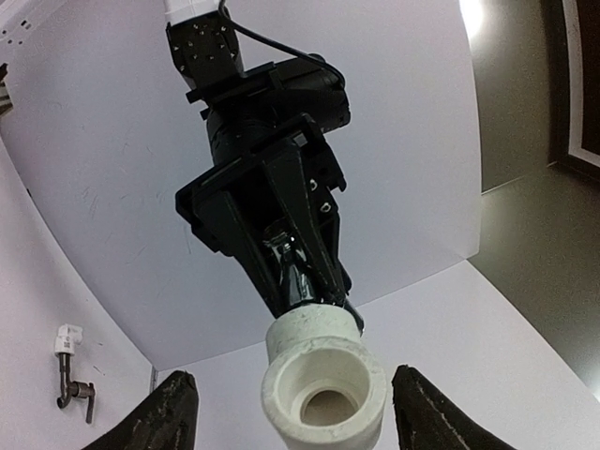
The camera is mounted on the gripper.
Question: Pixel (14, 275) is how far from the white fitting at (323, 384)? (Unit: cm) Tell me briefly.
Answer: Straight line: 55.4 cm.

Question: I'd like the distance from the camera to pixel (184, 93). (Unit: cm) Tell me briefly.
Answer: Roughly 50.6 cm.

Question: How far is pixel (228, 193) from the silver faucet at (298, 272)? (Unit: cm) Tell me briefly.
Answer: About 5.7 cm.

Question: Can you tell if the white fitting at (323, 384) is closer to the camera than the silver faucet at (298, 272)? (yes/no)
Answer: Yes

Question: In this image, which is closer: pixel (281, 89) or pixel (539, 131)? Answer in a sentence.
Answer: Pixel (281, 89) is nearer.

